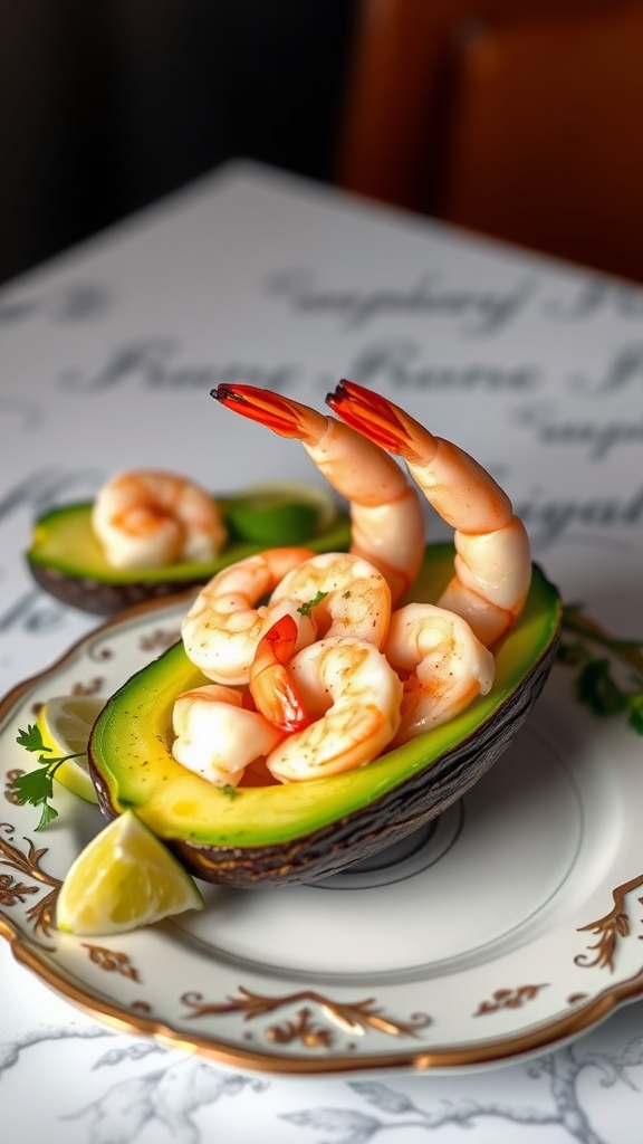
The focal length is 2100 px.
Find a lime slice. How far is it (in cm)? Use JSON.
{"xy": [124, 883], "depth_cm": 45.7}
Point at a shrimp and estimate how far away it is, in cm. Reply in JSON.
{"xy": [457, 505], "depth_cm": 48.8}
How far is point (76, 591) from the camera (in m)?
0.597
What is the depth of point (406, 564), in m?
0.513
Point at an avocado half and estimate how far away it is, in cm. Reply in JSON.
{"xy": [312, 806], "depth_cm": 45.6}
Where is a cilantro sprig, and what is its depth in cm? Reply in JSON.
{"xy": [38, 777], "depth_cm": 49.4}
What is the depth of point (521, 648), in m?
0.498
